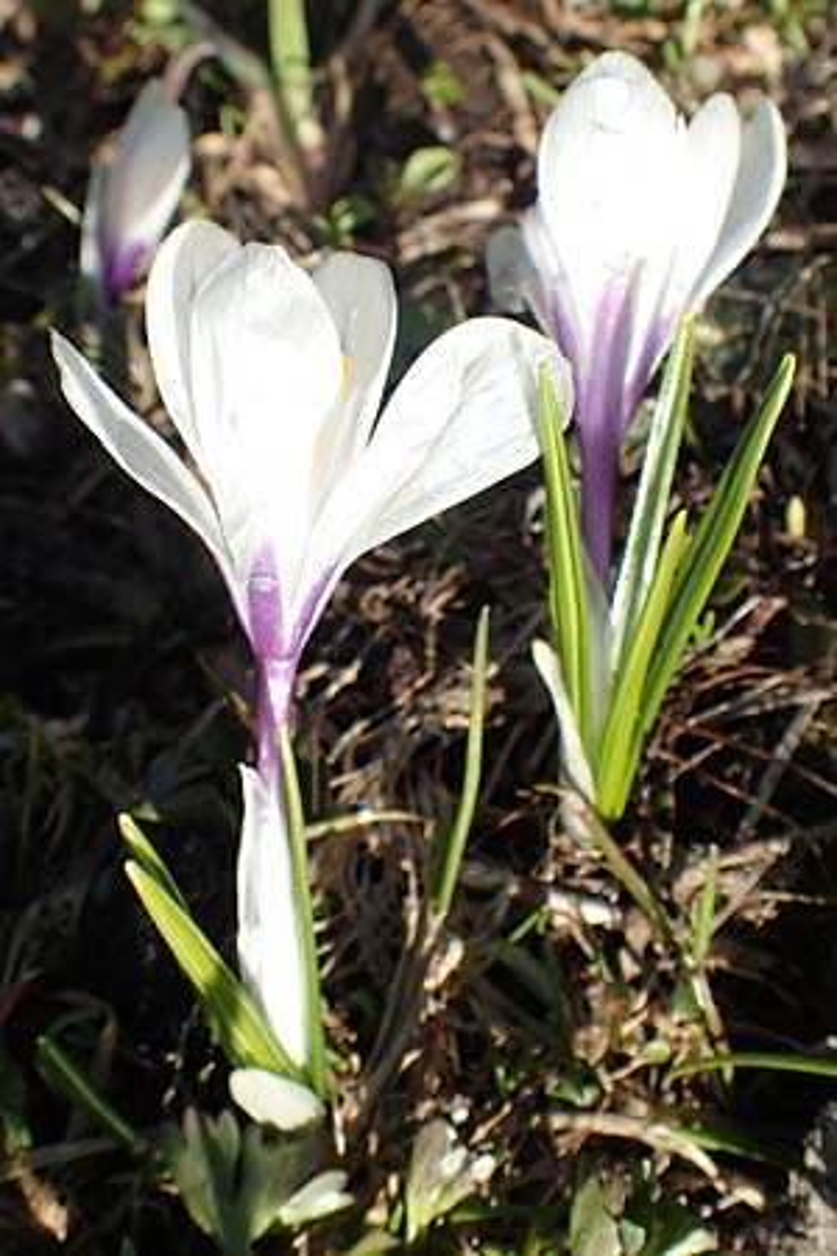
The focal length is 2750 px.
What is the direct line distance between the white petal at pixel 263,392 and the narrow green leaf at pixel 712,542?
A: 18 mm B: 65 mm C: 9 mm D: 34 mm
B: 65 mm
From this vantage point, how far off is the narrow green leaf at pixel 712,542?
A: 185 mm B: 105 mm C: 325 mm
C: 325 mm
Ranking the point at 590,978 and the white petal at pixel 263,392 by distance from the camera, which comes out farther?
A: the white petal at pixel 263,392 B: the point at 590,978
B: the point at 590,978
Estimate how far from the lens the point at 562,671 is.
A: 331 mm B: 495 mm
A: 331 mm
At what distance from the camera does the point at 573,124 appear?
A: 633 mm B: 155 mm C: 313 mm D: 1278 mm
C: 313 mm
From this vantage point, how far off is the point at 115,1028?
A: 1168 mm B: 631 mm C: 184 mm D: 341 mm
D: 341 mm
